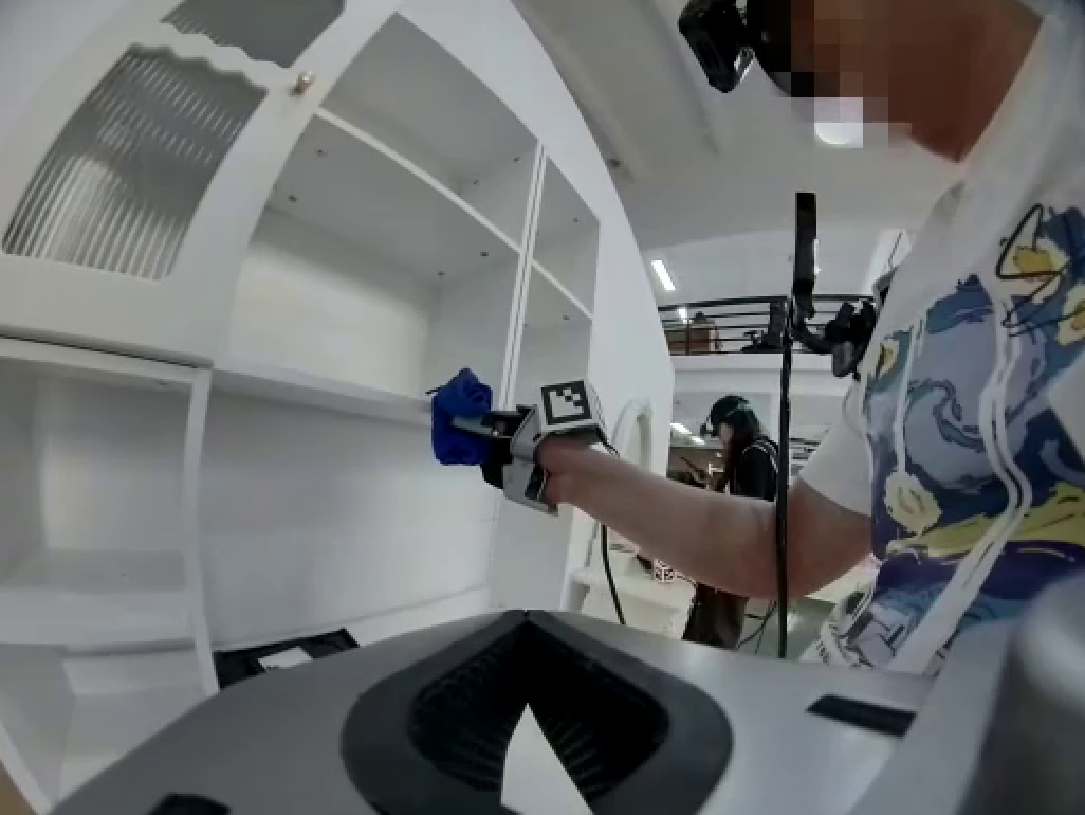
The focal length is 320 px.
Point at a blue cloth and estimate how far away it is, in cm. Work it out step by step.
Position in the image: (464, 396)
Edges: (462, 371), (462, 464)
Size in pixels = 464 − 371 = 93 px
Real size ≈ 12.1 cm
Depth = focal length × real size / size in pixels = 320 × 12.1 / 93 = 41.6 cm
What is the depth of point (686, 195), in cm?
363.4
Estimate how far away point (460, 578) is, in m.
0.781
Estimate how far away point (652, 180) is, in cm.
367.6
